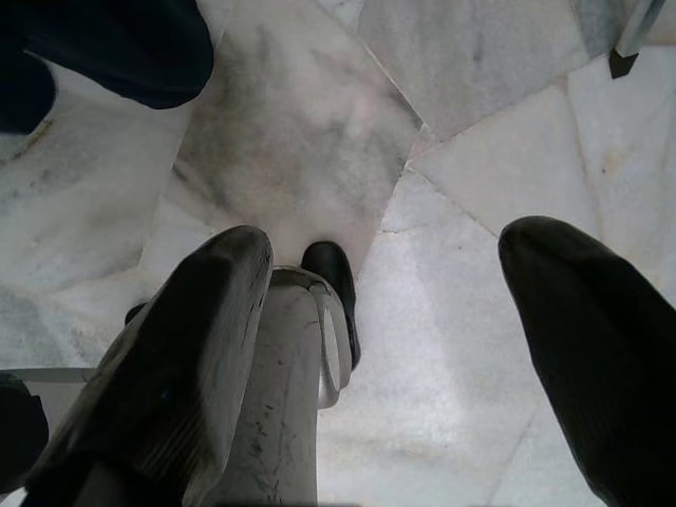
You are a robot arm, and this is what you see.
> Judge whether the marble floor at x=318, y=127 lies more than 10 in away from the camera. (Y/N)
Y
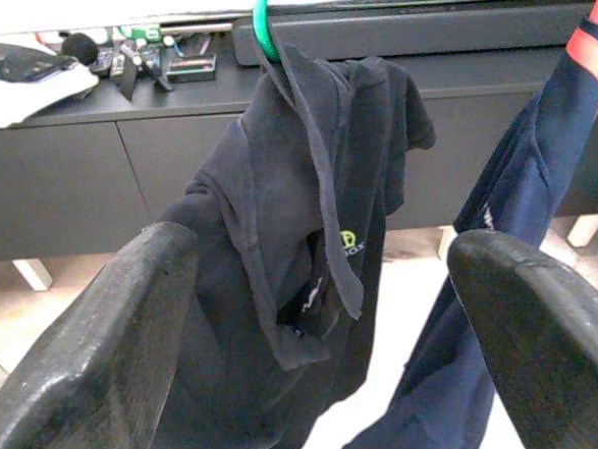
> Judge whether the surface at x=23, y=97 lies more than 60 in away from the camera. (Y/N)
N
